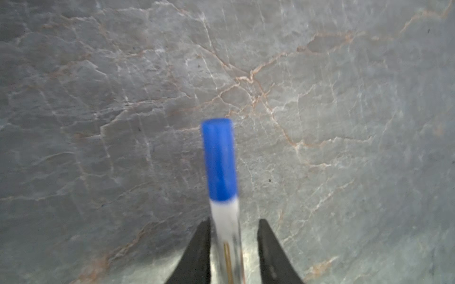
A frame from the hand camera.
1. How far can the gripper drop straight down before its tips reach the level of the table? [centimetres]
The tips are 2.1 centimetres up.
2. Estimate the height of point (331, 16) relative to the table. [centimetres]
Its height is 0.0 centimetres.
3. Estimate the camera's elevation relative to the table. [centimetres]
The camera is at 11.3 centimetres.
